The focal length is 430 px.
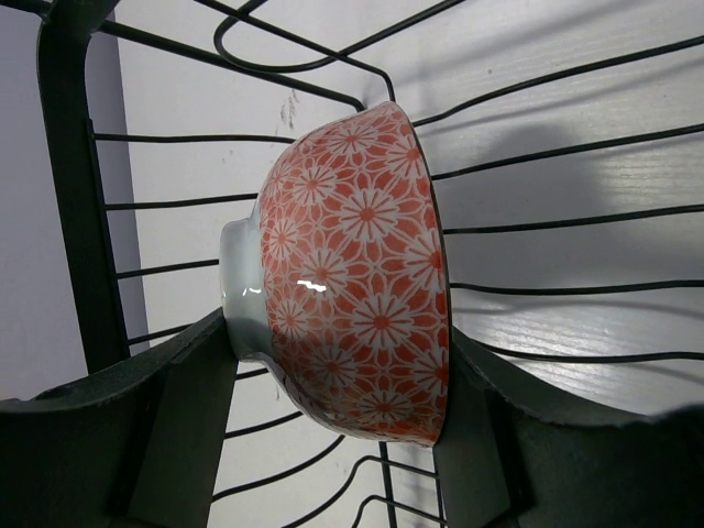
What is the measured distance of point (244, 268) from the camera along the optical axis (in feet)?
0.38

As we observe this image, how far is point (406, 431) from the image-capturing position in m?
0.12

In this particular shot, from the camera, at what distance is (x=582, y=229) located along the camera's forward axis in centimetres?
18.1

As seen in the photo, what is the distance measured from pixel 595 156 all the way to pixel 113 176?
0.48 m

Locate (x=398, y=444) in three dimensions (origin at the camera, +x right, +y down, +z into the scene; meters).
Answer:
(0.030, 0.112, 0.269)

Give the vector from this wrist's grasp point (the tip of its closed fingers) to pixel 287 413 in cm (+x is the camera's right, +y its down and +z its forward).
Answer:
(-4.4, 9.9, 19.3)

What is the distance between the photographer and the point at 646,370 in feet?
0.57

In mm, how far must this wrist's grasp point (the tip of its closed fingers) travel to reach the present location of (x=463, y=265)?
95

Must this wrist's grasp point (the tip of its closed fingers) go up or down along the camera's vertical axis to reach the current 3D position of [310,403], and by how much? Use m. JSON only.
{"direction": "down", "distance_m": 0.019}

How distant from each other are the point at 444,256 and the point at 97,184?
0.14 metres

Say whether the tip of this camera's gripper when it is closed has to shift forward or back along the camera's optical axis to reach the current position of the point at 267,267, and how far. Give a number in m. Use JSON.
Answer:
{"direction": "back", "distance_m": 0.039}

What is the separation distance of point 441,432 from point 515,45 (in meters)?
0.17

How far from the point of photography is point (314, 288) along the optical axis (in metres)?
0.10

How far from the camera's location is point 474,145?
0.678 ft

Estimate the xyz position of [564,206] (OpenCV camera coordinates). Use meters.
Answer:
(0.093, -0.026, 0.185)

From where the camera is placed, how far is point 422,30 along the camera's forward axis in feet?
0.71

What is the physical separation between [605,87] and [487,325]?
0.12 metres

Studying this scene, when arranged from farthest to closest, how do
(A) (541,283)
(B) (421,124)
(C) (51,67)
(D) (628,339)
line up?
(B) (421,124), (A) (541,283), (D) (628,339), (C) (51,67)

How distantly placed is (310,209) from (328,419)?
58mm

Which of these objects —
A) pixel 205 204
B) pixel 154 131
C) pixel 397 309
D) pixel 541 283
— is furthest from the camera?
pixel 154 131

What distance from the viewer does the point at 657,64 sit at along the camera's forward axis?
157mm

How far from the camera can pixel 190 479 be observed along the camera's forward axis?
0.328 ft

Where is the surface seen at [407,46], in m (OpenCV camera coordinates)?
(0.030, -0.115, 0.224)

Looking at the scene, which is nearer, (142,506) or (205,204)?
(142,506)

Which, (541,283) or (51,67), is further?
(541,283)

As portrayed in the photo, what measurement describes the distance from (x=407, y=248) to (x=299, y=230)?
0.03 metres

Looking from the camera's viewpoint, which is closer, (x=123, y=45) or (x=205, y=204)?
(x=205, y=204)
